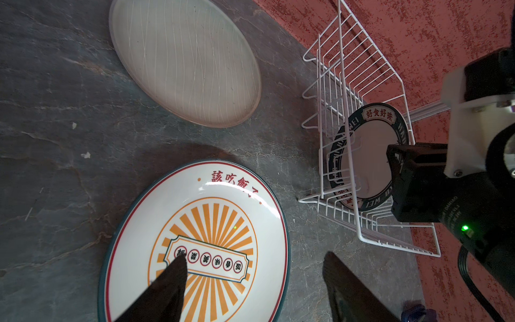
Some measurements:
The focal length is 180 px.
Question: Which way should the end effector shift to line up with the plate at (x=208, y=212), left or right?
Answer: Left.

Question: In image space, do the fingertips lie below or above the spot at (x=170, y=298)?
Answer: Above.

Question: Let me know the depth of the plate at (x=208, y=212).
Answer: 0.215 m.

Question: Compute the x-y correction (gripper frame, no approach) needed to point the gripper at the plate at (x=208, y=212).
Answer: Left: 0.056 m and down: 0.061 m.

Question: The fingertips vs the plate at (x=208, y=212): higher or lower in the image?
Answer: Lower.

